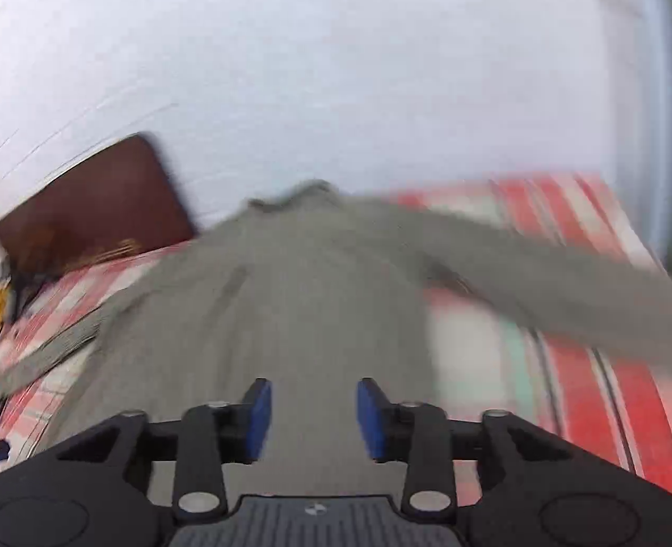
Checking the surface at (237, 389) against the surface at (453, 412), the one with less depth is the surface at (453, 412).
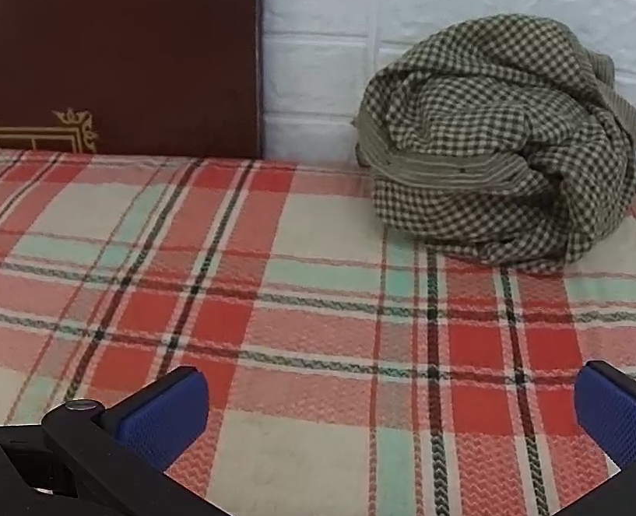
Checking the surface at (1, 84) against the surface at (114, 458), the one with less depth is the surface at (114, 458).
